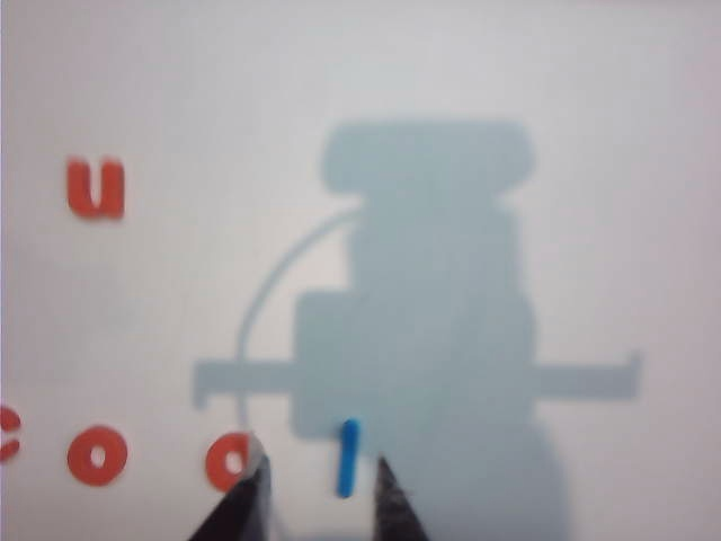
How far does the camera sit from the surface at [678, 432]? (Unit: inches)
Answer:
It's about 8.6 inches away.
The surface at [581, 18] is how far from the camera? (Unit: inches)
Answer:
8.1 inches.
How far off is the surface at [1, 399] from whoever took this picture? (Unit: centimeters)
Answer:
Estimated at 22.6 centimeters.
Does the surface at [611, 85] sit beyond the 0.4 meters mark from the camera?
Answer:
no
